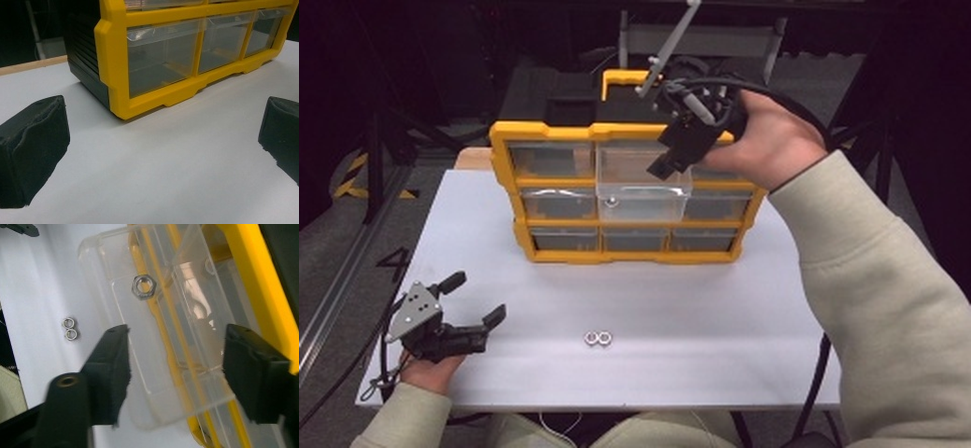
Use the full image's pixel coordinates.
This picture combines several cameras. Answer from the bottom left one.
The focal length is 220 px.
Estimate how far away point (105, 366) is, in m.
0.07
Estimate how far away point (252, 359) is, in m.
0.08
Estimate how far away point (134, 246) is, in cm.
15.5
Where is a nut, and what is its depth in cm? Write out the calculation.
Position in the image: (143, 286)
Edges: (143, 274), (143, 299)
Span in the image = 299 - 274 = 25 px
True span ≈ 2.2 cm
Depth = focal length · true span / span in the image = 220 · 2.2 / 25 = 19.4 cm
